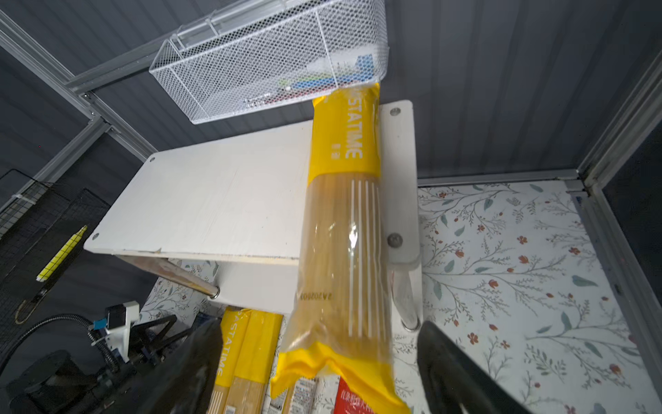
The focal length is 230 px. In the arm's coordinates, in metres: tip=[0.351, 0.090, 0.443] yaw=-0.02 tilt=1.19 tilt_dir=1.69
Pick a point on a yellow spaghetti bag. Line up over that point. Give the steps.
Yellow spaghetti bag: at (336, 337)
Where the gripper would land: (349, 355)
Gap right in the picture: about -0.007 m
Gap up in the picture: about 0.009 m
Picture right, in the arm's axes = (cos(yaw), sin(yaw)) = (cos(-0.02), sin(-0.02)) = (1.000, -0.020)
Picture up, in the arm's axes = (-sin(yaw), cos(yaw)) = (0.020, 1.000)
Move = gap right * picture right + gap up * picture up = -0.007 * (1.000, -0.020) + 0.009 * (0.020, 1.000) = (-0.007, 0.009) m
New position = tip + move = (0.351, 0.090) + (-0.007, 0.009) = (0.344, 0.099) m
Distance to move = sqrt((-0.007)^2 + 0.009^2) = 0.011 m
Lined up before moving (within 0.02 m)? 0.011 < 0.02, so yes
